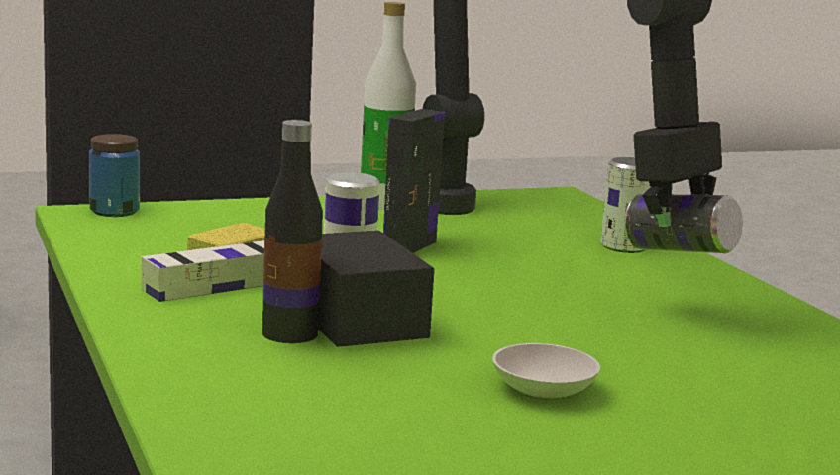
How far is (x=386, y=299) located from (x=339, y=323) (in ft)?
0.188

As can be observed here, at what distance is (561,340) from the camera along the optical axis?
144.9cm

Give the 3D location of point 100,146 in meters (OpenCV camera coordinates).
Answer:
(-0.437, -0.124, 1.805)

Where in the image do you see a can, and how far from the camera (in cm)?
(687, 226), 148.3 cm

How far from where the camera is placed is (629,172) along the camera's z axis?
5.824 ft

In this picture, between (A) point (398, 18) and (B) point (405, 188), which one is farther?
(A) point (398, 18)

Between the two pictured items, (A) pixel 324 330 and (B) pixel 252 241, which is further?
(B) pixel 252 241

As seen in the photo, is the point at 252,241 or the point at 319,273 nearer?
the point at 319,273

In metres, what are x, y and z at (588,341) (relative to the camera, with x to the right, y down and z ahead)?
(0.186, 0.115, 1.451)

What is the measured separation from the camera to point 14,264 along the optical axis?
459.2 cm

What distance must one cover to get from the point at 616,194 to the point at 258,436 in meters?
0.787

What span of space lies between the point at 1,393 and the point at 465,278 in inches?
87.59

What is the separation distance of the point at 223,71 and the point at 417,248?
4.089 feet

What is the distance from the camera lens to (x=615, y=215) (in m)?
1.797

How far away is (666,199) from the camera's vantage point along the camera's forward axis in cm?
148.7

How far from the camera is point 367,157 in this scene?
1.948m

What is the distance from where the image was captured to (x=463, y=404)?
49.60 inches

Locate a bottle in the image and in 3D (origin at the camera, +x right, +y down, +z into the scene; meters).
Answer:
(292, 243), at (-0.131, 0.007, 1.361)

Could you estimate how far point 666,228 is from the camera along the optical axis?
1.503 meters
